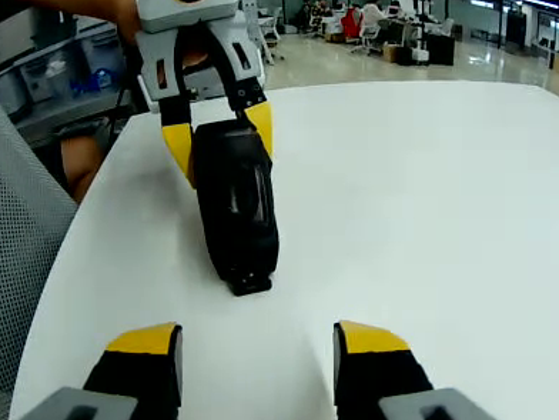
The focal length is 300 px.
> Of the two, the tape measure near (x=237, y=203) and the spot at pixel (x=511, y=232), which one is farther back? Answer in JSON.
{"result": "spot at pixel (x=511, y=232)"}
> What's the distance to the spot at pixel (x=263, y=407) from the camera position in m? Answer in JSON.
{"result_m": 0.125}
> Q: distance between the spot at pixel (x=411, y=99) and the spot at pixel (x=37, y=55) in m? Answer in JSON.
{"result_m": 1.366}
